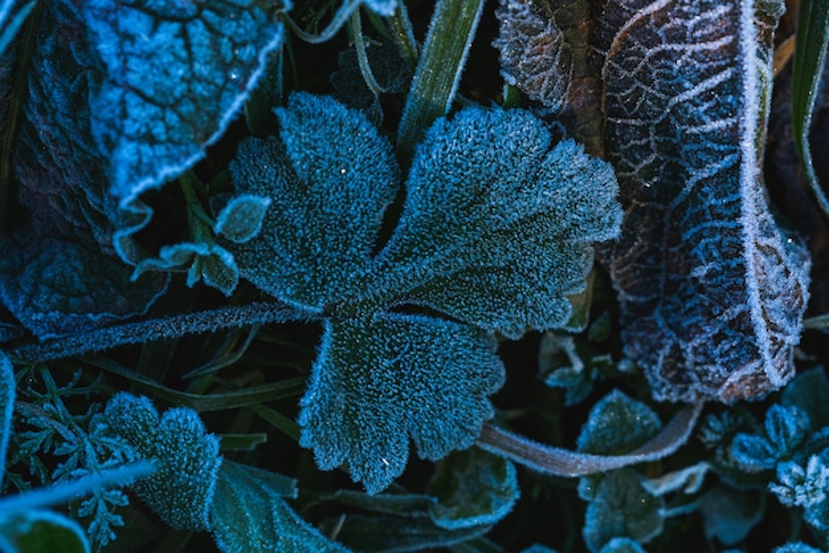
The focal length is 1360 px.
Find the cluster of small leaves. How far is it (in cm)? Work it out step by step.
Position in the image: (72, 450)
Edges: (28, 373), (114, 537)
Span in pixels = sqrt((114 - 28)^2 + (537 - 373)^2) = 185 px
Physical span: about 2.2 cm
Distance = focal length * physical span / span in pixels = 1360 * 2.2 / 185 = 16.2 cm
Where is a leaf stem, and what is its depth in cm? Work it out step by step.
Position in the image: (159, 329)
Edges: (8, 353), (313, 313)
Span in pixels = sqrt((313 - 8)^2 + (353 - 313)^2) = 308 px
Physical span: about 3.8 cm
Distance = focal length * physical span / span in pixels = 1360 * 3.8 / 308 = 16.8 cm
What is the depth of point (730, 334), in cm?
17.6
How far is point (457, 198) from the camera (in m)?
0.167
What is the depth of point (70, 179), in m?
0.167
